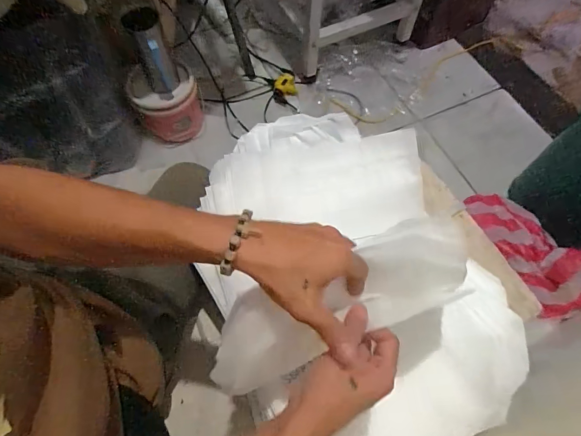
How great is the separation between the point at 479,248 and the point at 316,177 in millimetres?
358

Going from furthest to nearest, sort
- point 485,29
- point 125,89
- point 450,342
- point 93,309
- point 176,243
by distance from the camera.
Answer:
point 485,29, point 125,89, point 450,342, point 93,309, point 176,243

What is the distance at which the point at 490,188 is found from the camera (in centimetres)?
137.7

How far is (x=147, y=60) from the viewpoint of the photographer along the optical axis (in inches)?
39.42

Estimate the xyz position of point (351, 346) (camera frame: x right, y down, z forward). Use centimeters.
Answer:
(5.4, 11.3, 31.7)

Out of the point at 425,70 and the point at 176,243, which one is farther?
the point at 425,70

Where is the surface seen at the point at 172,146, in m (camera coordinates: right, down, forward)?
(-0.431, -0.260, 1.305)

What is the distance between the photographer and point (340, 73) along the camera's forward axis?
52.67 inches

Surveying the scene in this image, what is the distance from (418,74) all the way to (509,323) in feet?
3.76

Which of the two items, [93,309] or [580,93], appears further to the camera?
[580,93]

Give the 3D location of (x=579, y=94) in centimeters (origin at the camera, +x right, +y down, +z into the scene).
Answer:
(134.2, -57.5, 166.3)

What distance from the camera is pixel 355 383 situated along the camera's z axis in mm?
318

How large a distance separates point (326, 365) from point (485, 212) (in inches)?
35.46

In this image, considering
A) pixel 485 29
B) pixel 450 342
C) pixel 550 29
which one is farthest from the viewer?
pixel 550 29

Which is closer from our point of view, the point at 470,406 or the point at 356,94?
the point at 470,406

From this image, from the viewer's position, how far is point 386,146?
544 millimetres

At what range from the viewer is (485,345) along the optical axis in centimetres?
49.9

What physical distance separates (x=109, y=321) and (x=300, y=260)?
0.962 feet

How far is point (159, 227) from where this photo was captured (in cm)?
31.4

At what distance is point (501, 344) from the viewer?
490 mm

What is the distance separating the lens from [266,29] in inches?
57.66

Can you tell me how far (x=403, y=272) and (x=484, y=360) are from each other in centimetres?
23.2

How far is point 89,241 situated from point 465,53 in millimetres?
1601
